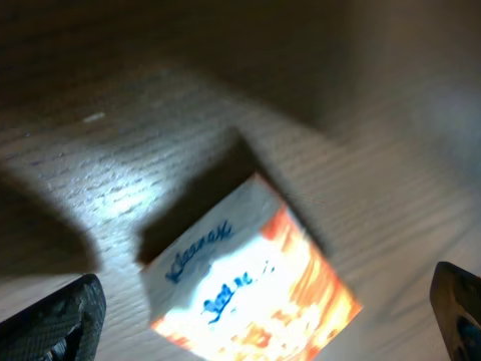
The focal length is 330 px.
| claw tip to the box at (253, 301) distance | 0.007 metres |
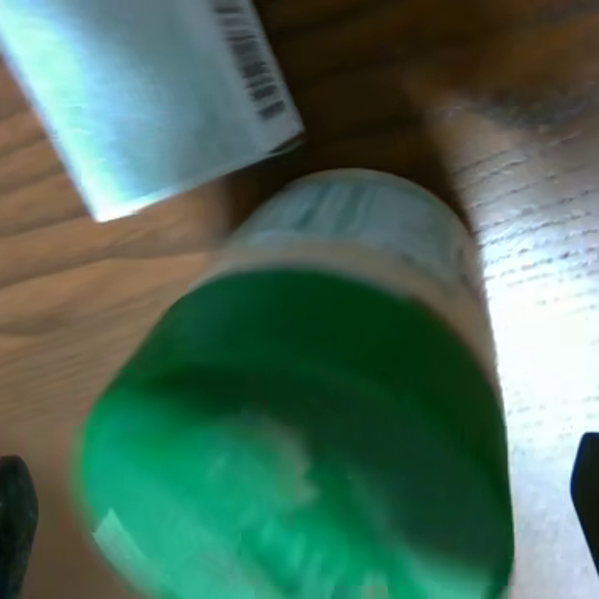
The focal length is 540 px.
| claw tip to the green lid distance | 0.029 metres |
